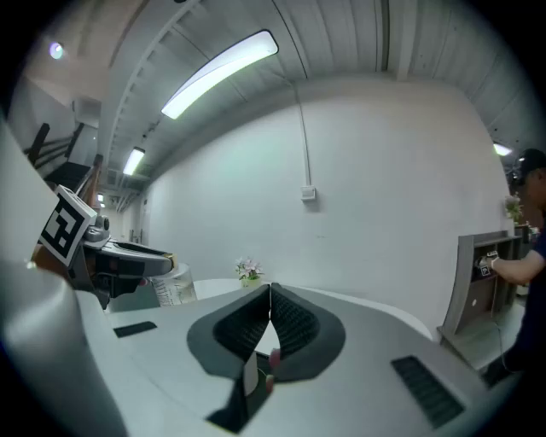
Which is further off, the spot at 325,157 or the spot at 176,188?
the spot at 176,188
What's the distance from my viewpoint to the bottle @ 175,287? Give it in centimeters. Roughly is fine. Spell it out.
fourteen centimetres
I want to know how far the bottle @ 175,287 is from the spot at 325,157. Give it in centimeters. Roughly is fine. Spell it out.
eighty-nine centimetres
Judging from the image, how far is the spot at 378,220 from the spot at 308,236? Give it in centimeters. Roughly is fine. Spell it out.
forty centimetres
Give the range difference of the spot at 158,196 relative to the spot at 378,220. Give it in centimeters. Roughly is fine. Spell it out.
one hundred five centimetres
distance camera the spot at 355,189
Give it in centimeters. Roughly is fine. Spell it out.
sixty-five centimetres
